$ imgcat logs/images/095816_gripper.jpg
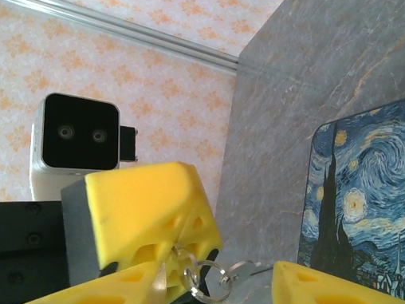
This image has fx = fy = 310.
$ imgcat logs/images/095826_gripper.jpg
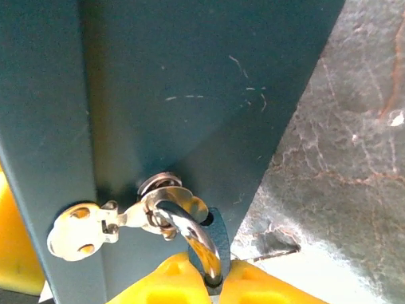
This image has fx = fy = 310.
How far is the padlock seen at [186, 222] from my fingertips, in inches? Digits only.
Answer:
0.9
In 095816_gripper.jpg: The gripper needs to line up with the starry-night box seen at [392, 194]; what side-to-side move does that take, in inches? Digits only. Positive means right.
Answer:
4.0
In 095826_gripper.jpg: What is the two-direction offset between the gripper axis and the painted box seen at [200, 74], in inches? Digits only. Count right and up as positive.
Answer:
[-0.2, 2.3]
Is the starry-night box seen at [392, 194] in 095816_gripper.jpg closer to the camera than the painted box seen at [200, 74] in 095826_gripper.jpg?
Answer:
Nope
